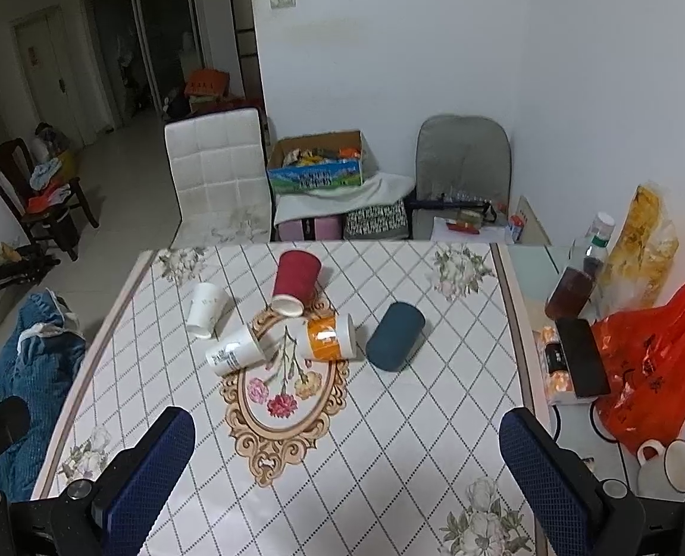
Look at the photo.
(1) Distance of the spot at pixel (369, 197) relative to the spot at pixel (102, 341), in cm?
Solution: 97.1
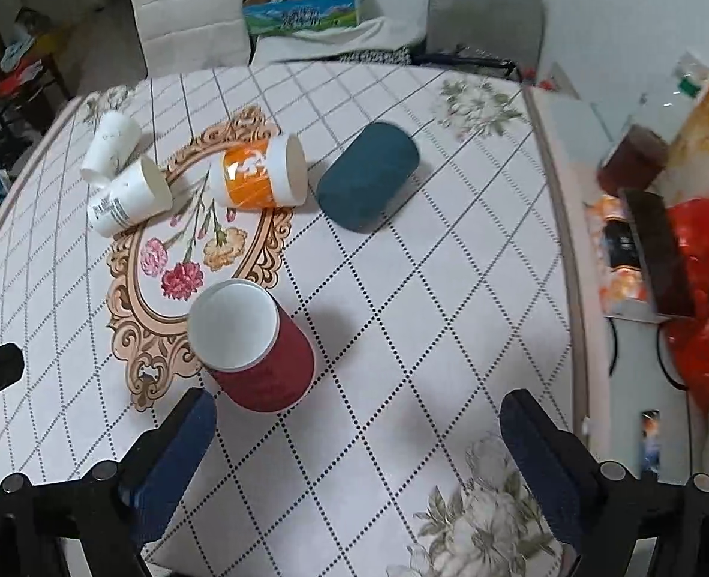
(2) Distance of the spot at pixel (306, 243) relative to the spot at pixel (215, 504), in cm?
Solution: 23.3
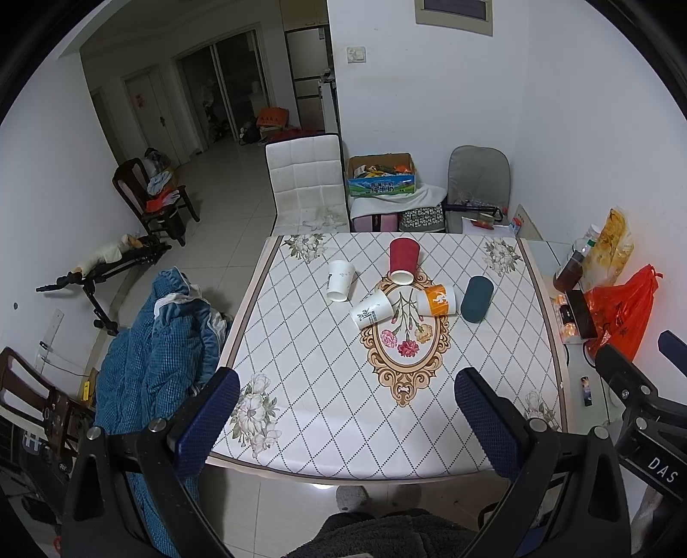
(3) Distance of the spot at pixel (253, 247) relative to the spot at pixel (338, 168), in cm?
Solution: 100.4
